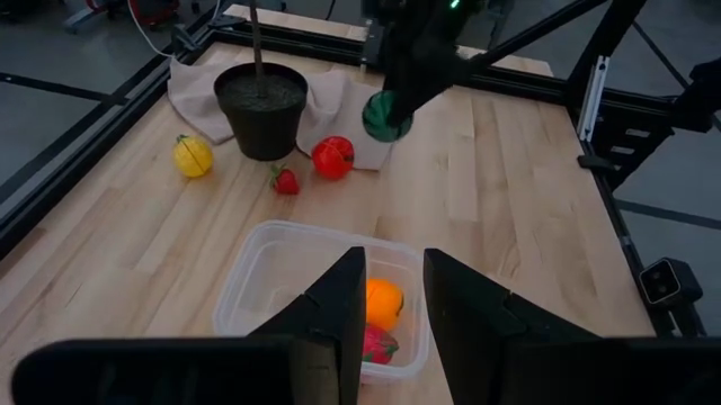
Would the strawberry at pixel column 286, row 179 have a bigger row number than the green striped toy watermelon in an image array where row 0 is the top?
yes

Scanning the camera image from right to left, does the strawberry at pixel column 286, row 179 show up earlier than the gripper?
no

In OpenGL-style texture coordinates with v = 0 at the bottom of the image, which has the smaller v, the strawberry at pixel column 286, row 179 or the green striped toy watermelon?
the strawberry

